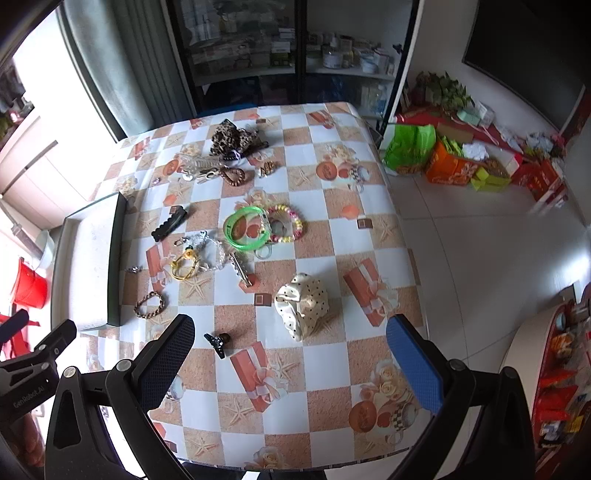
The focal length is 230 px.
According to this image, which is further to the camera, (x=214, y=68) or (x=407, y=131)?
(x=407, y=131)

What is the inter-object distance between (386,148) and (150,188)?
110.0 centimetres

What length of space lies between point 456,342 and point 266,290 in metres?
0.960

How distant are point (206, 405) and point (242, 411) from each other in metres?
0.053

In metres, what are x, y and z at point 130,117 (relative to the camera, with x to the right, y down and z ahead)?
(-0.472, -0.399, 0.459)

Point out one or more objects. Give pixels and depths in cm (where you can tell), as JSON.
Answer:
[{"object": "shallow empty box", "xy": [85, 265]}, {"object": "braided brown bracelet", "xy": [150, 305]}, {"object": "cream dotted scrunchie", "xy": [302, 308], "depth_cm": 27.0}, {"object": "green bangle", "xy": [246, 228]}]

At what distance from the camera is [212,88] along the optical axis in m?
0.771

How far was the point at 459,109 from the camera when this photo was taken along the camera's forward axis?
3.117 feet

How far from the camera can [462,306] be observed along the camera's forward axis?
820mm

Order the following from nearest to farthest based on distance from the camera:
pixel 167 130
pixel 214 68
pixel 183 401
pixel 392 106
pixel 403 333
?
1. pixel 403 333
2. pixel 183 401
3. pixel 167 130
4. pixel 214 68
5. pixel 392 106

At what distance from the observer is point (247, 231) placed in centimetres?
36.9

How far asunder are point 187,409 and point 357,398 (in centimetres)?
24.7

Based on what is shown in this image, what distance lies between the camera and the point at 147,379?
0.062m

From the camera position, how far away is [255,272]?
0.339m

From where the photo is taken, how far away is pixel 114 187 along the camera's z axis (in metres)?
0.430

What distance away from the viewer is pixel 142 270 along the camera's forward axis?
0.342 metres

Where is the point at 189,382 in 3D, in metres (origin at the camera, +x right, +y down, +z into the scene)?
(-0.147, 0.191, 0.270)

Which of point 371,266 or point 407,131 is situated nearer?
point 371,266
